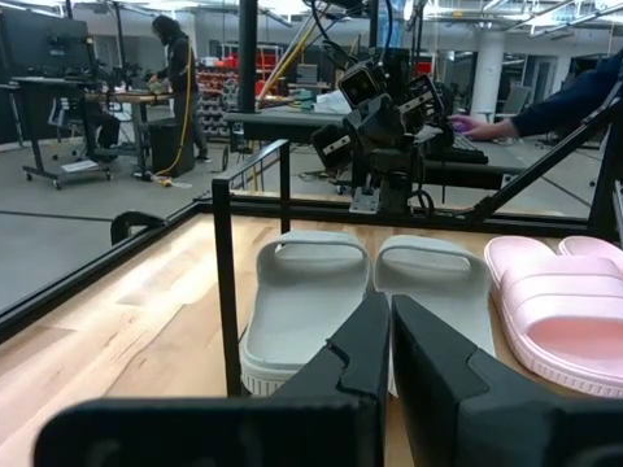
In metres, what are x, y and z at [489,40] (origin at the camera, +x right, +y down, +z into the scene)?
(1.637, -1.771, 3.711)

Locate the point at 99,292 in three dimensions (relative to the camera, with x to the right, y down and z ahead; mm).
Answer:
(-266, 75, 554)

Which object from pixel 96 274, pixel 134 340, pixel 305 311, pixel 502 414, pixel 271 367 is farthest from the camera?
pixel 96 274

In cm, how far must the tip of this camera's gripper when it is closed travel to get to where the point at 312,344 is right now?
20.3

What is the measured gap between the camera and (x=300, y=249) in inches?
15.70

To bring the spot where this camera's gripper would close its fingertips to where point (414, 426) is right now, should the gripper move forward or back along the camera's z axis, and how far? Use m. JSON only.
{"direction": "back", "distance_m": 0.029}

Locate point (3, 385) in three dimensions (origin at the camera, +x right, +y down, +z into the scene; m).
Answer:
(-0.276, 0.137, 0.401)

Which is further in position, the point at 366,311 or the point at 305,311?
the point at 305,311

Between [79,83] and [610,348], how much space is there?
4466mm

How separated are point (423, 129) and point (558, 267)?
417 mm

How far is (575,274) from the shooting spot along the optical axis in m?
0.34

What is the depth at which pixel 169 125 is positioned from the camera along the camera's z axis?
3.78 meters

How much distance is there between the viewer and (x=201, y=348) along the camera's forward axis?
44.5 centimetres

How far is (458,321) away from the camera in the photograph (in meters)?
0.34

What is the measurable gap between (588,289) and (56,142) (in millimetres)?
4716

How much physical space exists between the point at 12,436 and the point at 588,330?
45.0 cm

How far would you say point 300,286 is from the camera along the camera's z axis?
36.3cm

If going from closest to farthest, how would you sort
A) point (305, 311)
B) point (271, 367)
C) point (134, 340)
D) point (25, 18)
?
point (271, 367)
point (305, 311)
point (134, 340)
point (25, 18)

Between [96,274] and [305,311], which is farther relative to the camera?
[96,274]

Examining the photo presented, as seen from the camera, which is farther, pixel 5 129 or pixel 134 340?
pixel 5 129

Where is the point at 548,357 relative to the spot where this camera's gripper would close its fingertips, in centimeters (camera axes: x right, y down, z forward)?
(15.3, 7.1, 18.3)

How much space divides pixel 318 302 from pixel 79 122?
437.4cm

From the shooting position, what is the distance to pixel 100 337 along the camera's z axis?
0.47 m

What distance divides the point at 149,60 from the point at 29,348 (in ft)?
13.70

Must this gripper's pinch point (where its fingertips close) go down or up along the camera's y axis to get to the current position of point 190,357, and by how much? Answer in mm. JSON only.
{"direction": "down", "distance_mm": 104}

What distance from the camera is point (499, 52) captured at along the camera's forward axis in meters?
3.72

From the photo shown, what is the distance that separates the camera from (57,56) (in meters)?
3.93
